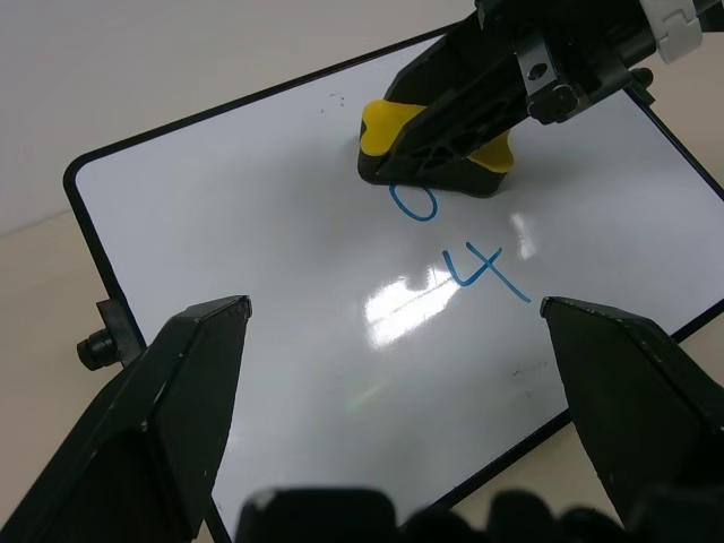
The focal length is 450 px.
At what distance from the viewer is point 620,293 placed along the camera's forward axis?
0.668 ft

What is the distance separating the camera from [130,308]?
17.8cm

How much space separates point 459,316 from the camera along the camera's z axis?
19.1cm

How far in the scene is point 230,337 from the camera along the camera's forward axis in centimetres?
9.1

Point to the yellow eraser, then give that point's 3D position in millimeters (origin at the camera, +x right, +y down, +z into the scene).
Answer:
[390,125], at (14, -67, 199)

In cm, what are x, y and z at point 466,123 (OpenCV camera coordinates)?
(4.0, -5.7, 16.9)

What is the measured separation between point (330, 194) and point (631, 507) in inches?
6.50

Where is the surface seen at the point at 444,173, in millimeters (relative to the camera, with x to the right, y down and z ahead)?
(38, -46, 202)

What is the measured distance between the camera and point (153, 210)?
0.636ft

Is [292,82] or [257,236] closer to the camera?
[257,236]

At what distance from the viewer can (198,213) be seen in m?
0.196

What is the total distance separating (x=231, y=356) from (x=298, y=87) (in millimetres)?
178

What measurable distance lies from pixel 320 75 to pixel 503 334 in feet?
0.521

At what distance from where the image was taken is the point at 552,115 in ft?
0.470

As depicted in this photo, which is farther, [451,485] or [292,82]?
[292,82]

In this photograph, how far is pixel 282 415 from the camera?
168mm

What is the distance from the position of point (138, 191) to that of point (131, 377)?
15.4 centimetres

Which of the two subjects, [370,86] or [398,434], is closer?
[398,434]
